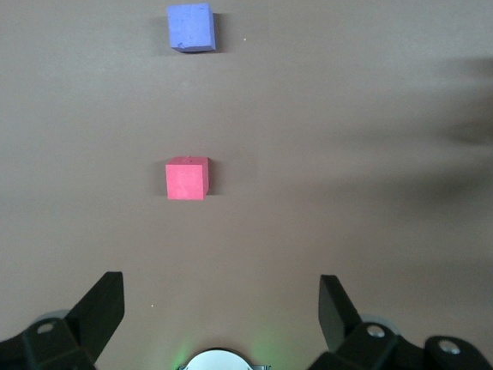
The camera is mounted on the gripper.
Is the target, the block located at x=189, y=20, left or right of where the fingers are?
left
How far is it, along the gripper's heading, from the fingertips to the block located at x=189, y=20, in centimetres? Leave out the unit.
34.1
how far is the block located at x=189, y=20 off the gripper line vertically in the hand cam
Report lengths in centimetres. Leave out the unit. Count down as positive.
-24.8
